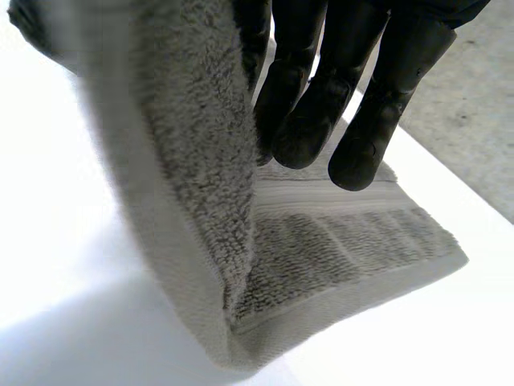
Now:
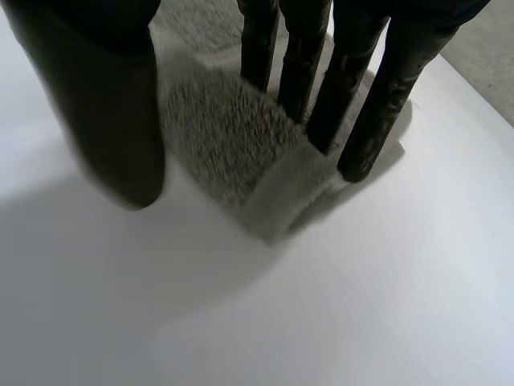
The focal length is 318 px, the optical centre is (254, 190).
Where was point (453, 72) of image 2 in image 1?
[488, 208]
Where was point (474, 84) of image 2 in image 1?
[511, 219]
